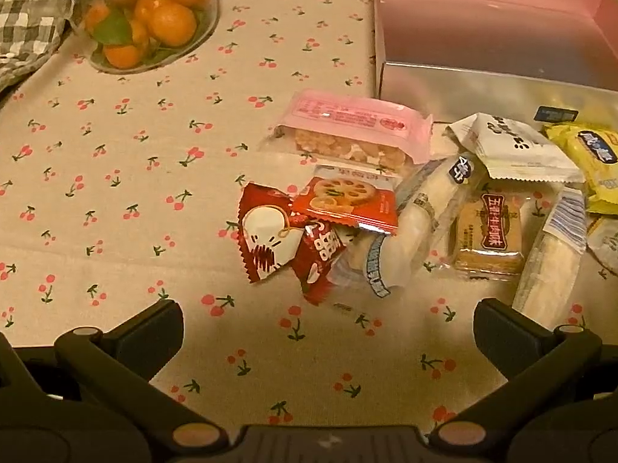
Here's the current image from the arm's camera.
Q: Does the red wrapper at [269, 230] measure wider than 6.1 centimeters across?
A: No.
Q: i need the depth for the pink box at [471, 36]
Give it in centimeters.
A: Estimated at 36.9 centimeters.
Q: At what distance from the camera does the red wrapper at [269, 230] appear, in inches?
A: Maybe 8.5 inches.
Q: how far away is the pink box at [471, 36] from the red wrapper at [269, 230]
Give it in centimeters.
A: Straight line: 27.0 centimeters.
